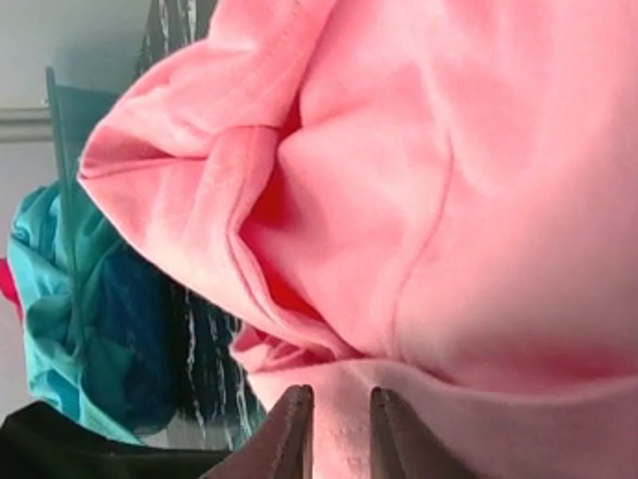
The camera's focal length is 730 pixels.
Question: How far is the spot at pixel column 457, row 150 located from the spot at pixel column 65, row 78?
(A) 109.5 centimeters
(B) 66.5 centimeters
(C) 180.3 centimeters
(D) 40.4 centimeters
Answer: B

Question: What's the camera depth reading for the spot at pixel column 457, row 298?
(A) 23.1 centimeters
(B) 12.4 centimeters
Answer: B

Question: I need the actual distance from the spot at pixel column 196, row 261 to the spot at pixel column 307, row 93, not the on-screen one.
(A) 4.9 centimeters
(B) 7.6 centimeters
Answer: A

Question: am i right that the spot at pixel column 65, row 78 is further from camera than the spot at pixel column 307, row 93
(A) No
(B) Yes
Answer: B

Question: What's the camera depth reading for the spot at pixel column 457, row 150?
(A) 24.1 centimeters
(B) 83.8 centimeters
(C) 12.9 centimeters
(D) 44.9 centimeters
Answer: C

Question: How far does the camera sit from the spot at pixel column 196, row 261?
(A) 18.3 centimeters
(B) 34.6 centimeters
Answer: A

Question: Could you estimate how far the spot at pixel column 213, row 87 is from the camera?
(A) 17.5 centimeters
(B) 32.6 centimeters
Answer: A

